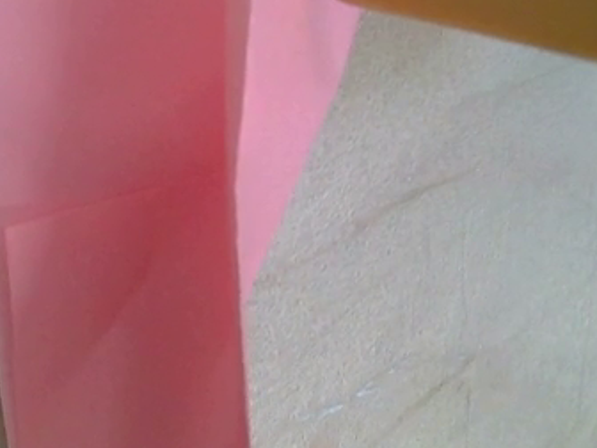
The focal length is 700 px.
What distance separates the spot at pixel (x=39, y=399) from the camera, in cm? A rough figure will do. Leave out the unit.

8

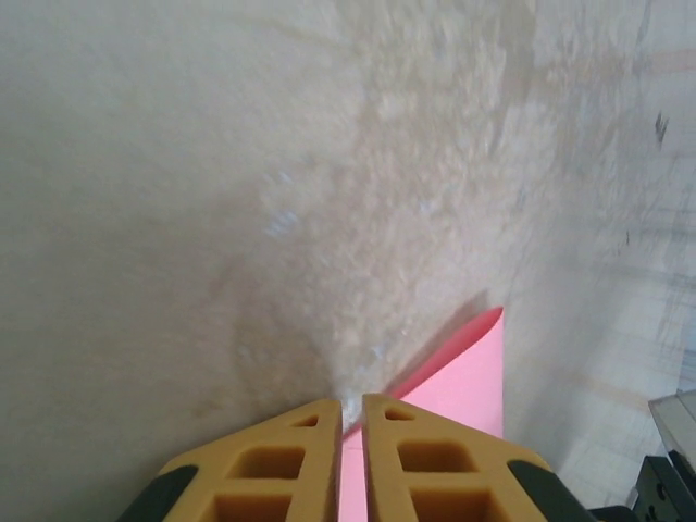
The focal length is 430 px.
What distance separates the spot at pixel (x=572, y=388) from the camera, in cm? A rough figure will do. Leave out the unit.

23

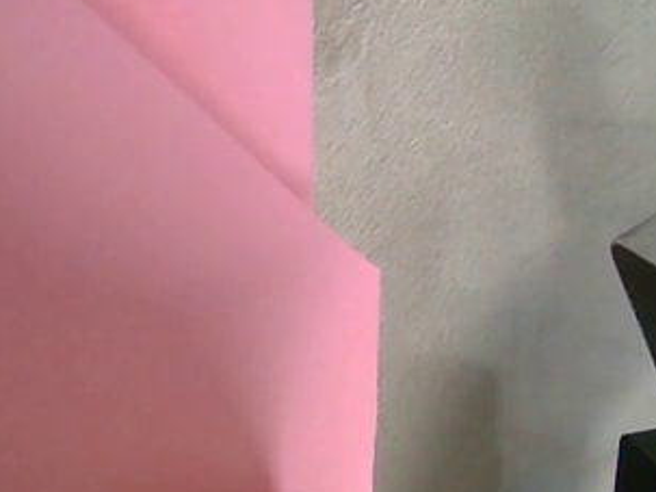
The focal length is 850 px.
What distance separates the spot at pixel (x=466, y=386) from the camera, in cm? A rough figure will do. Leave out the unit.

15

